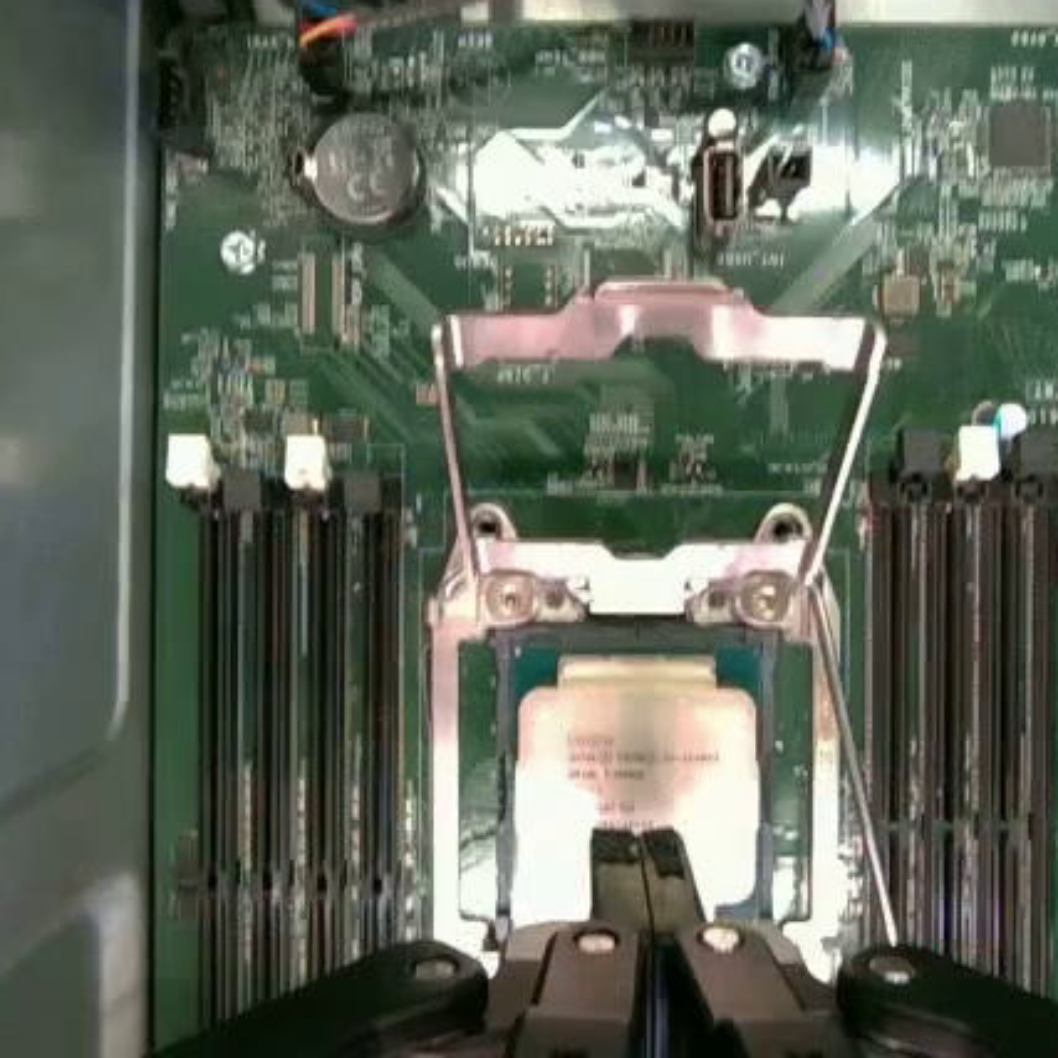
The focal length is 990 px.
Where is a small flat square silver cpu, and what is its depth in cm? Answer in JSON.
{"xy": [625, 764], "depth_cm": 17.6}
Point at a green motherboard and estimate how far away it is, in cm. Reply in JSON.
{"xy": [972, 241], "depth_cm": 18.5}
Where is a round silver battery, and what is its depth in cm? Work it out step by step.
Position in the image: (358, 172)
Opposite edges: (322, 129), (410, 216)
Apparent size = √((410 - 322)² + (216 - 129)²) = 124 px
Actual size ≈ 2.2 cm
Distance = focal length · actual size / apparent size = 990 · 2.2 / 124 = 17.6 cm
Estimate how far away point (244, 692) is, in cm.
18.3
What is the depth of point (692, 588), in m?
0.180
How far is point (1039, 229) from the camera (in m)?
0.185
